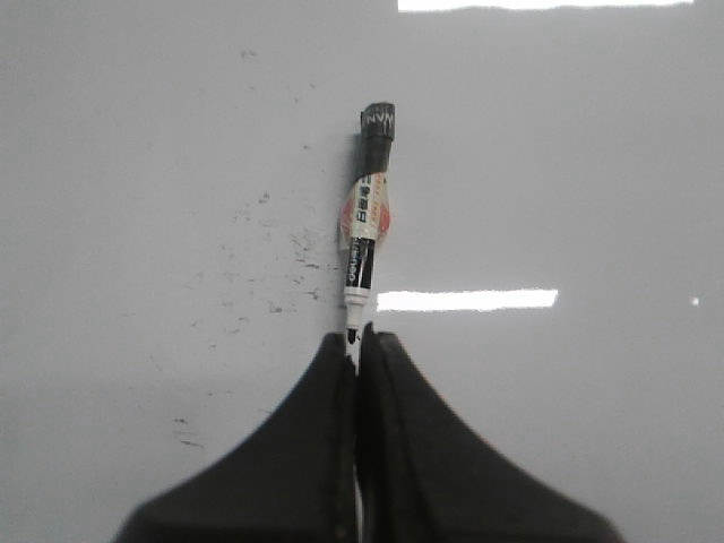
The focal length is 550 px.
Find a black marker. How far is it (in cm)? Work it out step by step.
Pixel: (368, 209)
Edges: (359, 329), (372, 104)
Size in pixels = √((372 - 359)² + (329 - 104)²) = 225 px
Actual size ≈ 13.0 cm
Distance from the camera = focal length × actual size / size in pixels = 550 × 13.0 / 225 = 31.8 cm
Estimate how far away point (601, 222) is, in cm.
34.5
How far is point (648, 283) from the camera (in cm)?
34.0
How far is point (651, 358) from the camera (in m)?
0.332
